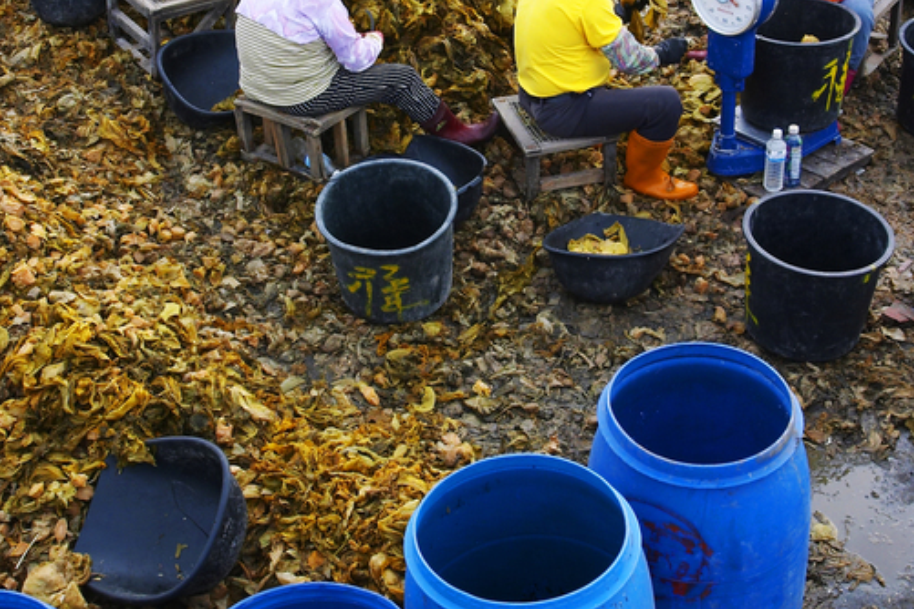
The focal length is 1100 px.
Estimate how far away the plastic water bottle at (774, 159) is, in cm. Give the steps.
Endpoints: (777, 127), (772, 191)
Real span ≈ 36.7 cm
Span in pixels = sqrt((777 - 772)^2 + (191 - 127)^2) = 64 px
Distance from the camera = focal length * real span / span in pixels = 1100 * 36.7 / 64 = 630.8 cm
